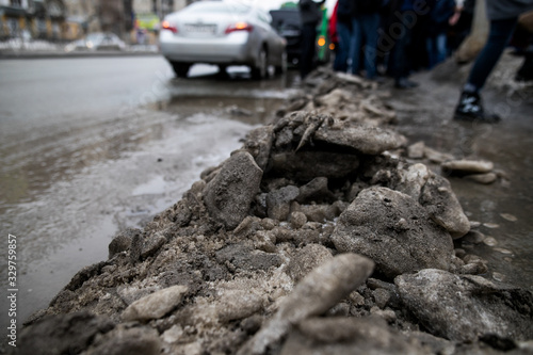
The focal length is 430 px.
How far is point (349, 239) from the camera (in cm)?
171.1
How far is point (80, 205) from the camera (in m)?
2.044
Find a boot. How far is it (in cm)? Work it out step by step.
Location: (473, 110)
Endpoints: (458, 102), (497, 122)
Size in pixels = √((497 - 458)² + (122 - 102)²) = 44 px
Actual size ≈ 31.5 cm
Depth = focal length × actual size / size in pixels = 430 × 31.5 / 44 = 307.8 cm
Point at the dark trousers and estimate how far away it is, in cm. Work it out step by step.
Location: (490, 52)
Endpoints: (471, 91), (510, 18)
Size in pixels = √((510 - 471)² + (91 - 18)²) = 83 px
Actual size ≈ 56.3 cm
Depth = focal length × actual size / size in pixels = 430 × 56.3 / 83 = 291.7 cm
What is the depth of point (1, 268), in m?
1.762
